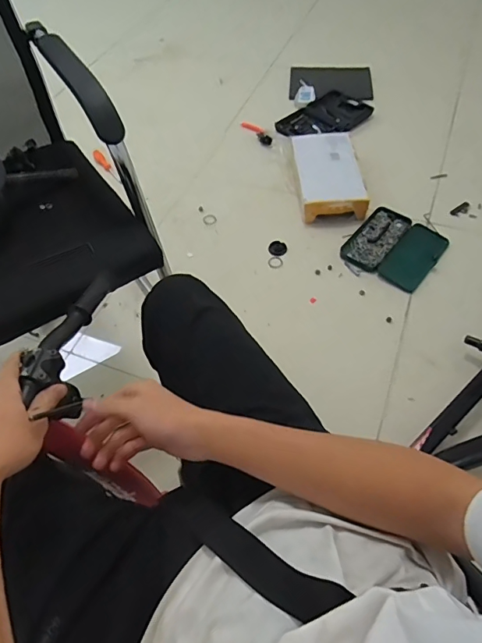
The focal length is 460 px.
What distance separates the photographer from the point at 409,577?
0.364m

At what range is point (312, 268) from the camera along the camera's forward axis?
132.8 centimetres

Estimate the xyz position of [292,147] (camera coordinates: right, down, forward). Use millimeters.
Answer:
(174, -583, 1532)

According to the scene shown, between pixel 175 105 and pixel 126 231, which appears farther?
pixel 175 105

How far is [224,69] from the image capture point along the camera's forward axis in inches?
78.09

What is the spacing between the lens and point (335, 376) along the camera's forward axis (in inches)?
46.73

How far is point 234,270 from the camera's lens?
1353 mm

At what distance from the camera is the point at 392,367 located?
1145mm

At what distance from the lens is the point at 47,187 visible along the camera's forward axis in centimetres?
85.7

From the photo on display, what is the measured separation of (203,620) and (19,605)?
18.3 cm

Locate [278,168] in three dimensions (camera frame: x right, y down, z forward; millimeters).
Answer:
(127, -526, 1570)

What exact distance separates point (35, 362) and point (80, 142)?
0.752 meters

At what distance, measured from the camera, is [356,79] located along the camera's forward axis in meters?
1.760

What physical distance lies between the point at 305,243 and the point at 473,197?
574mm

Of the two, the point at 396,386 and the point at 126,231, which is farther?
the point at 396,386

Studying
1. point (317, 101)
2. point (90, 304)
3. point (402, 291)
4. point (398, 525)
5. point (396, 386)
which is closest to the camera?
point (398, 525)

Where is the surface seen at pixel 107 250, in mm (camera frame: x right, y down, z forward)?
(-230, -123, 787)

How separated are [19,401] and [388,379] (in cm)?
91.9

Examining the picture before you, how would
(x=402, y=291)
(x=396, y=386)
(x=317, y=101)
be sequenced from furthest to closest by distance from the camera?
(x=317, y=101) → (x=402, y=291) → (x=396, y=386)

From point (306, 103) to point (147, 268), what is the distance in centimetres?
127.8

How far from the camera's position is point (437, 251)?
1315 millimetres

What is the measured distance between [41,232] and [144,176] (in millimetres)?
833

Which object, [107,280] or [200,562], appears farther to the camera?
[107,280]
